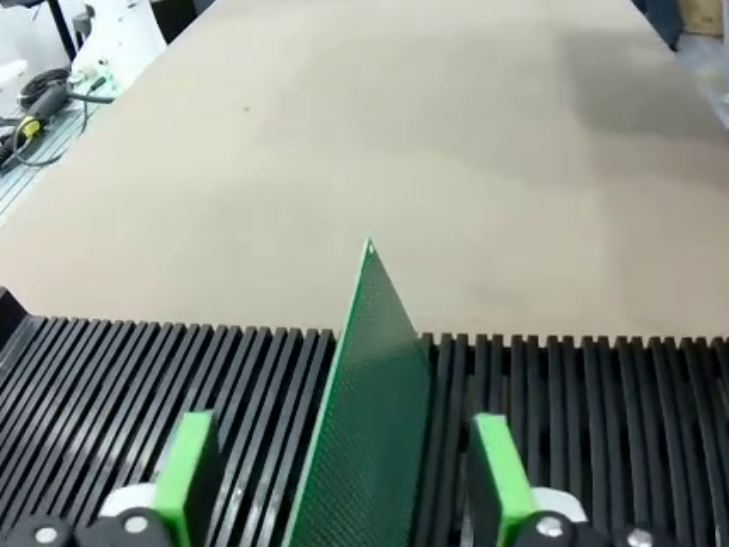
The camera's distance to the spot at column 229, row 392 comes out to 26.9 centimeters.
The camera's distance to the spot at column 206, row 133 comes out to 52.5 centimeters.
The camera's distance to the spot at column 41, row 133 comes out to 94.9 centimeters.
